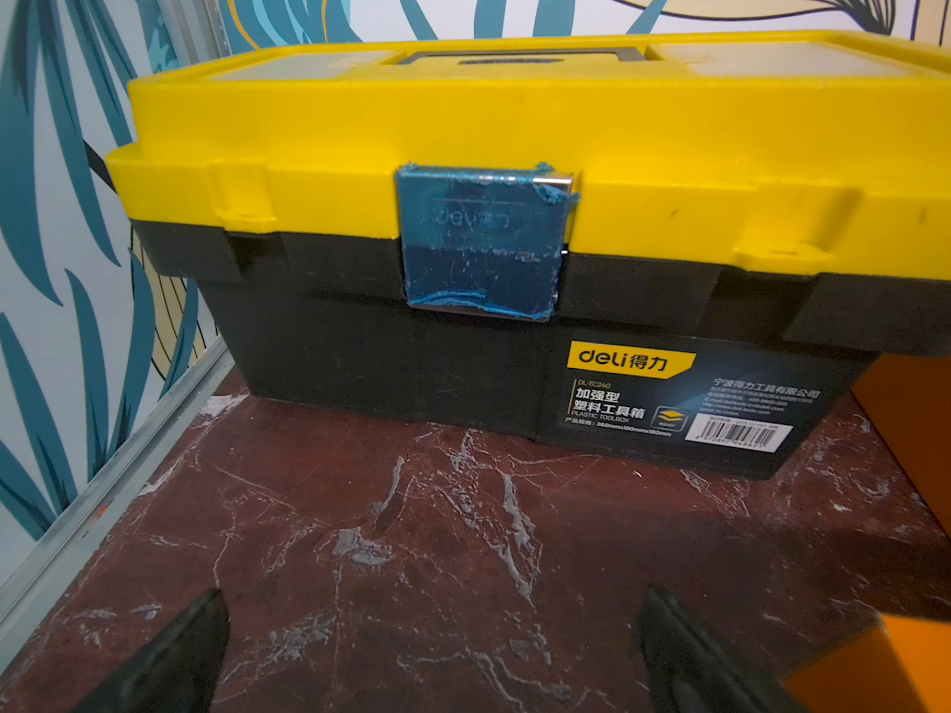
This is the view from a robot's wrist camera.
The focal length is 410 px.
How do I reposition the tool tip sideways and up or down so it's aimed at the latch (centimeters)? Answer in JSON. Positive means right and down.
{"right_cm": 1.9, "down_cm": -5.5}

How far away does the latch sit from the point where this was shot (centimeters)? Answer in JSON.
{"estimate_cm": 16.3}

